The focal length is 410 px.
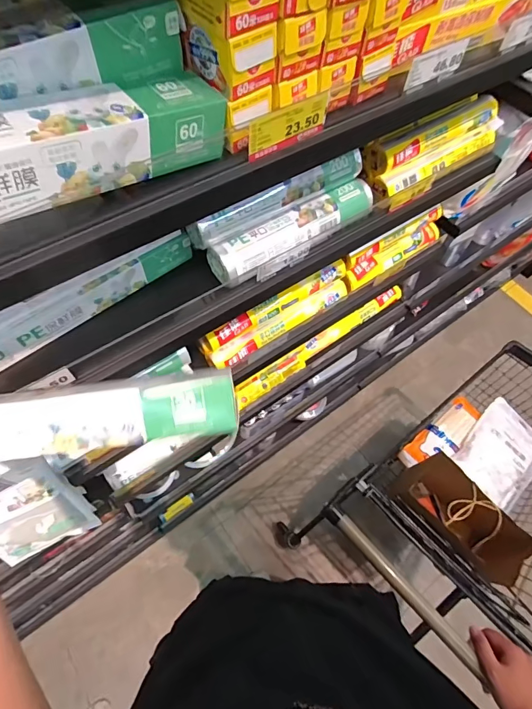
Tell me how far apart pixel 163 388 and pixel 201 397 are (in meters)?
0.03

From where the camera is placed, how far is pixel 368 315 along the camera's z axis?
42.25 inches

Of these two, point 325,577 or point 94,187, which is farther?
point 325,577

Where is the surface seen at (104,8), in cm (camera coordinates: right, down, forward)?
(-11.9, -25.4, 29.9)

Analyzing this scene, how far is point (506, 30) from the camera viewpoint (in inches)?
19.57

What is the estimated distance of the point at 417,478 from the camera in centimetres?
119.5

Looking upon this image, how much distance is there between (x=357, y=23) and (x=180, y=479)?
1.06m

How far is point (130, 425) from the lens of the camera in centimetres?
33.0

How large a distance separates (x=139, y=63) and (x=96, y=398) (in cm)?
27.2

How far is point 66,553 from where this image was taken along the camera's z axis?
89.7 cm

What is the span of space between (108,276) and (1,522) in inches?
16.96

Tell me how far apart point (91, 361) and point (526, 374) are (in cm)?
114.8

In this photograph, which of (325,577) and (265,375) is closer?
(265,375)

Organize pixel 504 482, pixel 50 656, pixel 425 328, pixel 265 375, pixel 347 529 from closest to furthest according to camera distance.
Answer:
pixel 347 529 → pixel 265 375 → pixel 504 482 → pixel 50 656 → pixel 425 328

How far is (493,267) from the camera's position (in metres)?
1.57

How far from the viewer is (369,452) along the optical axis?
65.61 inches

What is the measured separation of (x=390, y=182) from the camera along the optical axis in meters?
0.61

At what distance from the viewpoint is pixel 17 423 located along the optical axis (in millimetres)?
321

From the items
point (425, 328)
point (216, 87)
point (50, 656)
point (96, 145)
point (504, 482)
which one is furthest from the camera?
point (425, 328)

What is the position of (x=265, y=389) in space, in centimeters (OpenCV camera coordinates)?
(-0.2, 8.4, 96.6)

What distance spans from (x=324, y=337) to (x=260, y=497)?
822mm

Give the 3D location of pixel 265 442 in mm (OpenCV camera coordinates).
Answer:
(-1, 318, 1465)

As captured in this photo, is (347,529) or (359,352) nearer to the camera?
(347,529)
